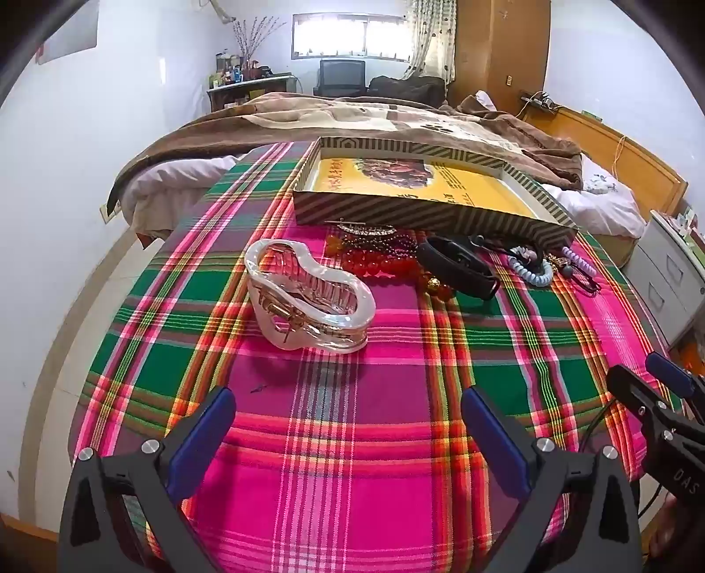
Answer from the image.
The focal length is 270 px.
How far from the camera would you say the spot at pixel [184, 317] is? A rough figure will do. Spell it out. Answer: one hundred sixty-nine millimetres
What's the distance between the spot at pixel [388, 277] and the spot at pixel [146, 329]? A rough figure will do. Spell it out. Answer: one hundred eighty-nine millimetres
closer one? the spot at pixel [432, 507] / the spot at pixel [457, 169] Answer: the spot at pixel [432, 507]
Estimate depth: the spot at pixel [388, 277]. A rough figure will do. Spell it out. Answer: two hundred three millimetres
Could you estimate how far the spot at pixel [202, 394] is from the camera? A rough figure will do. Spell it out. Answer: one hundred thirty-three millimetres
So which is further, the spot at pixel [146, 329] or the spot at pixel [212, 272]? Answer: the spot at pixel [212, 272]
